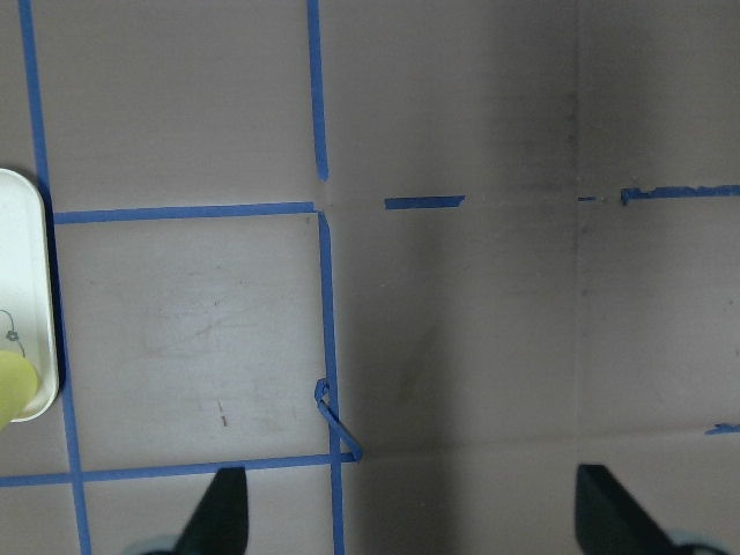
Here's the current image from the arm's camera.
Moving straight along its axis, the tool tip reaches the level of the cup after 28.7 cm.
Compared with the fingertips, the cup sits off to the side by 31.2 cm left.
